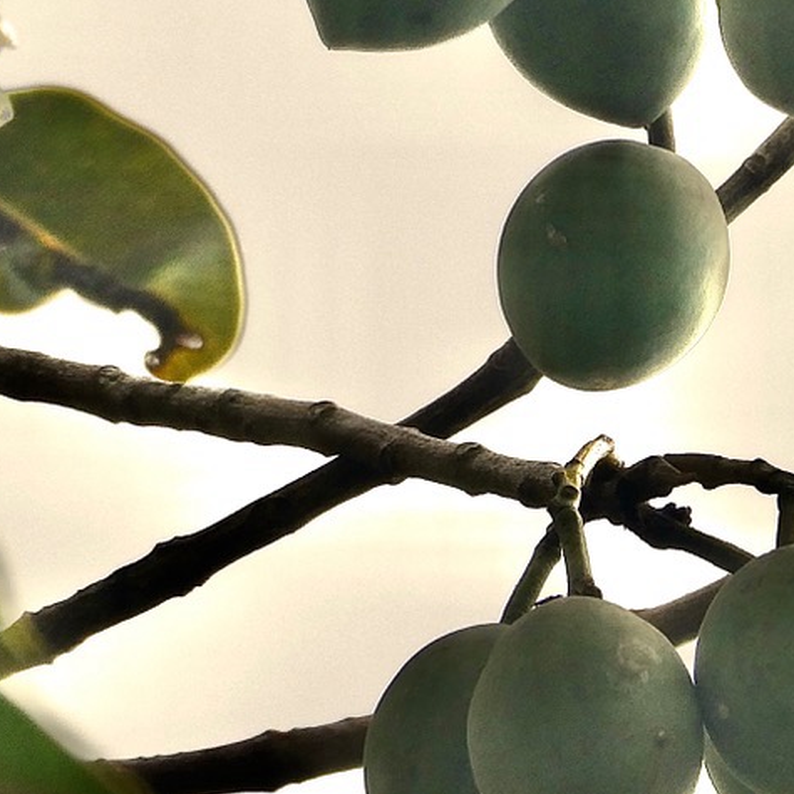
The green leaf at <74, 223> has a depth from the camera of 38.7 centimetres.
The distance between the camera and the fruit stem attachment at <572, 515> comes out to 29.9 centimetres.
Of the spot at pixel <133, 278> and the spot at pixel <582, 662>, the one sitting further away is the spot at pixel <133, 278>.
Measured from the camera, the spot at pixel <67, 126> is 38.9 centimetres away.
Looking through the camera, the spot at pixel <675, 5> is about 31.6 centimetres away.
